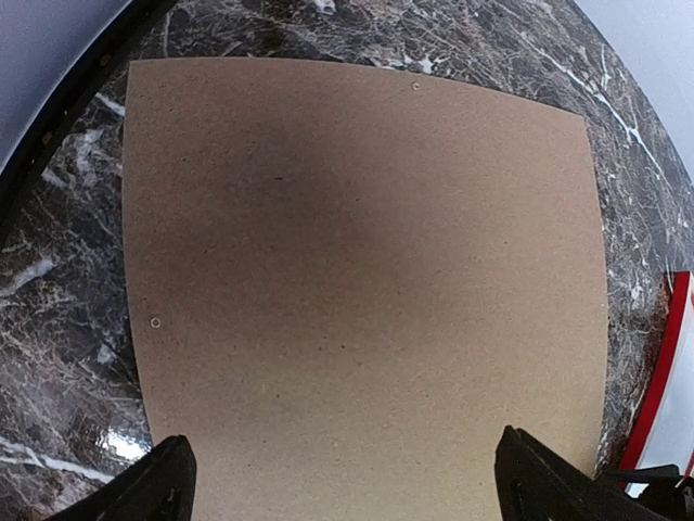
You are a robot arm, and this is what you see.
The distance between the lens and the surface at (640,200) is 26.9 cm.
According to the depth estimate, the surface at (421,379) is 17.4 cm from the camera.
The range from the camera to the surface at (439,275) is 17.9 cm.
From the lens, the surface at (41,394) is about 11.6 cm away.
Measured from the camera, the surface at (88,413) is 12.3 cm away.
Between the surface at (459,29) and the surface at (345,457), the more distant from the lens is the surface at (459,29).
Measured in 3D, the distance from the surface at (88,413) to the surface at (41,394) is 2.3 cm.
